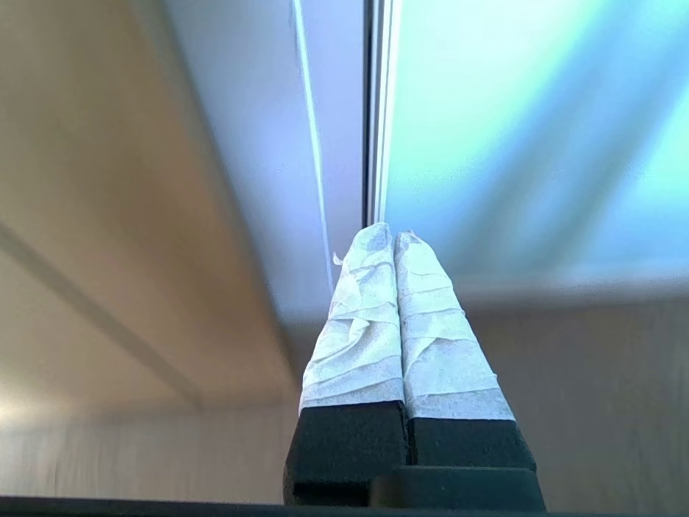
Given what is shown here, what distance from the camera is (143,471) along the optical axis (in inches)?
29.82

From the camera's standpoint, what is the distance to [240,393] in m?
0.755

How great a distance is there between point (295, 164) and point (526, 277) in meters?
0.520

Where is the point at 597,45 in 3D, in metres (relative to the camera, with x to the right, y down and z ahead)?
(0.218, -0.184, 0.412)

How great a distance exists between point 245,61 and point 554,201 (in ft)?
1.426

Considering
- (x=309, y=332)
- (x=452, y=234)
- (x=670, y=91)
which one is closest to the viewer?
(x=670, y=91)

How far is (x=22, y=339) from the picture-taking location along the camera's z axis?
0.530 metres

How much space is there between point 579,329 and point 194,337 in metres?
0.677

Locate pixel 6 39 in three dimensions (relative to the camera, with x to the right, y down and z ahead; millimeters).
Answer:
(-175, -114, 245)

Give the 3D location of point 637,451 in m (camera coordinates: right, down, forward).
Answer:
(0.472, 0.312, 0.762)

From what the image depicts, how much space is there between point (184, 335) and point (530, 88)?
17.85 inches

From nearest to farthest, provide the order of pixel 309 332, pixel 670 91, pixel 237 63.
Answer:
pixel 237 63 → pixel 670 91 → pixel 309 332

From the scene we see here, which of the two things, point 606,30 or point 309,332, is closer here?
point 606,30

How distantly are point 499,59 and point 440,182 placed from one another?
0.549 ft

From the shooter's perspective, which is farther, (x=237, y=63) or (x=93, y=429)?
(x=93, y=429)

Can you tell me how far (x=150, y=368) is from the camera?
628 mm

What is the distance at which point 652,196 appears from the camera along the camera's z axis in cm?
62.7

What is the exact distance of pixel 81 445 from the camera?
0.776m

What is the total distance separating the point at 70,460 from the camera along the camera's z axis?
0.766 metres

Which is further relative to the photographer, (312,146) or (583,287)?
(583,287)

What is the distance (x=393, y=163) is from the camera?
0.530 m

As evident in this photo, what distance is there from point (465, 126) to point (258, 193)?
22.5 centimetres

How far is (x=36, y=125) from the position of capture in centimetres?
28.9
